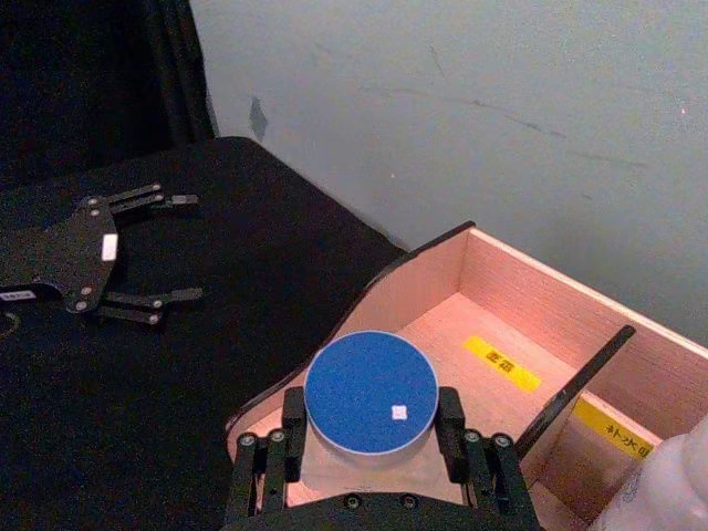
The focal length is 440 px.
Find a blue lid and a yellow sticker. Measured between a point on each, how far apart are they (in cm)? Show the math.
Blue lid: pixel (370, 384), depth ≈ 14.9 cm
Yellow sticker: pixel (514, 373), depth ≈ 25.6 cm
Offset across the image ≈ 9.3 cm
Depth offset = 25.6 − 14.9 = 10.7 cm
Total distance = √(offset across the image² + depth offset²) = √(9.3² + 10.7²) = 14.2 cm
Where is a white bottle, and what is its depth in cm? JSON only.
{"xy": [665, 495], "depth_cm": 13.1}
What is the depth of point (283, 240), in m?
0.515
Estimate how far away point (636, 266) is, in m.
0.286
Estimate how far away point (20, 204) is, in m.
0.605
